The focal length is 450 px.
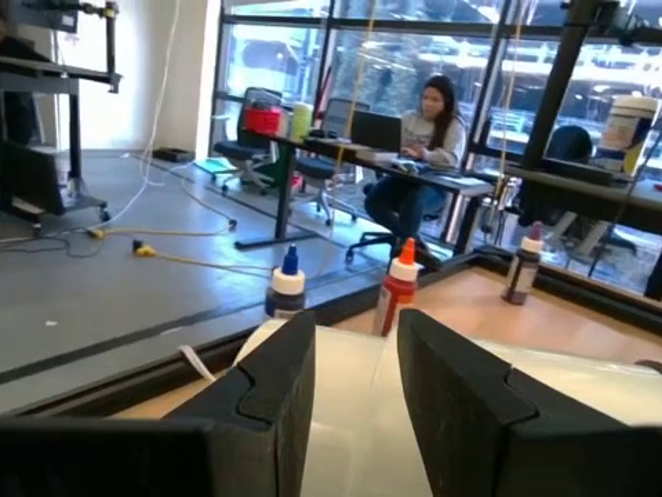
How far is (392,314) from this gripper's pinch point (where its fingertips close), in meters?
0.353

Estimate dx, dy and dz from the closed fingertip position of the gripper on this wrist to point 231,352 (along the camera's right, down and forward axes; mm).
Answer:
(-98, 77, 301)

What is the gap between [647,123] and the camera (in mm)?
1243

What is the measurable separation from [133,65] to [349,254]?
10.599 ft

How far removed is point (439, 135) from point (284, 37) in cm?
240.0

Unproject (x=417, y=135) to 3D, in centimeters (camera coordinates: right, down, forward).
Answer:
(54.2, -71.0, 286.5)

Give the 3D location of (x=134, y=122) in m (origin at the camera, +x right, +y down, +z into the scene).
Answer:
(-2.174, -1.394, 4.823)

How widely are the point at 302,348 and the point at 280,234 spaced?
3356 mm

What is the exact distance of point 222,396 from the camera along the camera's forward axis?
63 mm

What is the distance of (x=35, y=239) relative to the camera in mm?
2691

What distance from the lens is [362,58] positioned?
3867 millimetres

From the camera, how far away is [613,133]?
1.281 metres

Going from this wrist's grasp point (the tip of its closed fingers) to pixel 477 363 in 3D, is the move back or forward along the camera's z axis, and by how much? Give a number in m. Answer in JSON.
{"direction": "back", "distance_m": 0.034}

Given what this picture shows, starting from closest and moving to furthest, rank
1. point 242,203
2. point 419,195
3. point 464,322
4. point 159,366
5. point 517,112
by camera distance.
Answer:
point 159,366 → point 464,322 → point 419,195 → point 517,112 → point 242,203

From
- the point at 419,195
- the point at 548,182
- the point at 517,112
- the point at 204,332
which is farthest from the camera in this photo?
the point at 517,112

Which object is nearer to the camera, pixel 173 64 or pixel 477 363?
pixel 477 363

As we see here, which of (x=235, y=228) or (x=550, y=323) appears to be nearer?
(x=550, y=323)

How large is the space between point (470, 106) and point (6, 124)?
328.4 cm

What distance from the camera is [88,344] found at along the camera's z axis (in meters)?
1.819

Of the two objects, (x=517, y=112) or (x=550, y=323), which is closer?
(x=550, y=323)

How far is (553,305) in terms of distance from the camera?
0.687 meters

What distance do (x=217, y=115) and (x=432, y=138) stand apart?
9.841 ft

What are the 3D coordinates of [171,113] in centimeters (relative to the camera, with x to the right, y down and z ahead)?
(-181.7, -153.0, 499.8)

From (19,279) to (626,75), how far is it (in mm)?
3804

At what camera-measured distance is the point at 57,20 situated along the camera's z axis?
100.71 inches

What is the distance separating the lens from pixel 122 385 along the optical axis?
1.090 feet

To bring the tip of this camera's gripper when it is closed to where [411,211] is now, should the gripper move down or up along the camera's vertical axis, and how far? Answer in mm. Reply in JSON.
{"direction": "up", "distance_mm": 234}
